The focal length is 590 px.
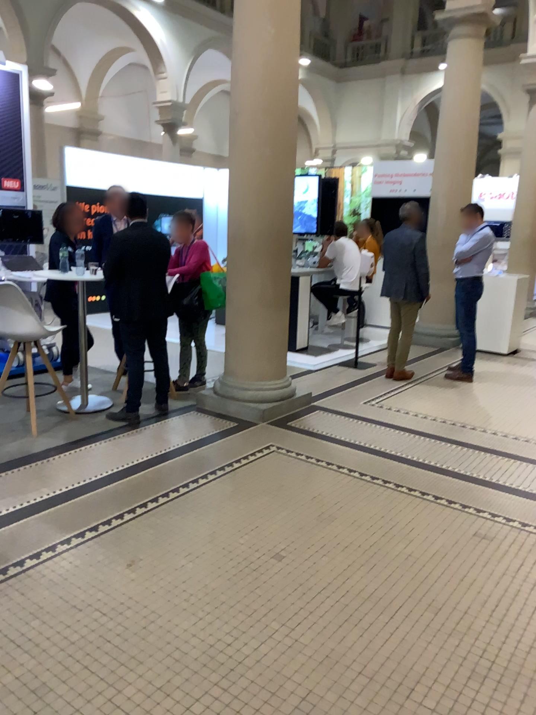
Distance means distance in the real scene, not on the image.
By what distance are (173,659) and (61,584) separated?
26.9 inches

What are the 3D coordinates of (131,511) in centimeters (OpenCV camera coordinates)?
(-73, 82, 311)

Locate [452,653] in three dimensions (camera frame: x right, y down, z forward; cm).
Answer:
(67, 110, 217)

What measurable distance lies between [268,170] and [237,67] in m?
0.78

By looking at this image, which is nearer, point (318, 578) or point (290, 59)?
point (318, 578)

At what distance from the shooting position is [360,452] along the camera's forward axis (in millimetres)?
4074

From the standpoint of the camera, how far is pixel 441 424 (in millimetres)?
4691

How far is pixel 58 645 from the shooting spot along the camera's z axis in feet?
7.02

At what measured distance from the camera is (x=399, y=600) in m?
2.46

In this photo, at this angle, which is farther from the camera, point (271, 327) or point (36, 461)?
point (271, 327)

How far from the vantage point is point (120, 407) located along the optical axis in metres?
4.71

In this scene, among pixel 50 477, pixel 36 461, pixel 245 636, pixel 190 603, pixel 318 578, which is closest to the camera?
pixel 245 636

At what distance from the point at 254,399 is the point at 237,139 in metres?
2.02

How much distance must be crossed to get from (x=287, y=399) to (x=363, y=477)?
1.37 meters

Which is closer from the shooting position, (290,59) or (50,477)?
(50,477)

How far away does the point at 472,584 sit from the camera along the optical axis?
8.52 feet

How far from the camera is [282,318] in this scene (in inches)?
189

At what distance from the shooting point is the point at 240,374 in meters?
4.83

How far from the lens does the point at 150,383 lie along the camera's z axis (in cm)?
465

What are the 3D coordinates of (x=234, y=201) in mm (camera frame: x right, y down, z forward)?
(-268, -1194, 4574)

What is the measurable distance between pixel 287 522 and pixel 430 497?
0.91m

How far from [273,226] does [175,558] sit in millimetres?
2727

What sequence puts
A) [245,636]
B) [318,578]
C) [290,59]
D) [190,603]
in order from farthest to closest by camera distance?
[290,59] > [318,578] > [190,603] > [245,636]
